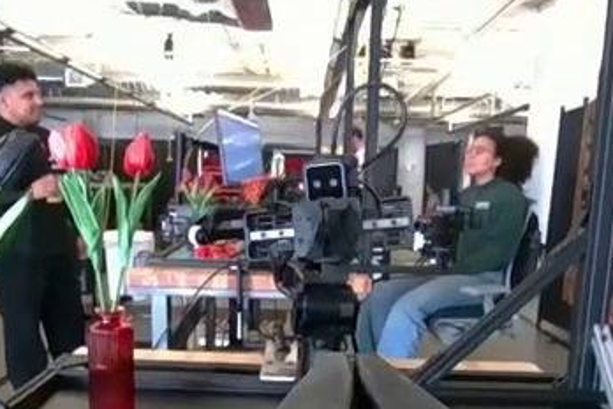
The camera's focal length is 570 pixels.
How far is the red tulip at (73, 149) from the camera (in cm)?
57.0
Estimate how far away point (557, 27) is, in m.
4.049
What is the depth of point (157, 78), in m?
4.835
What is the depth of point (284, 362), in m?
0.833
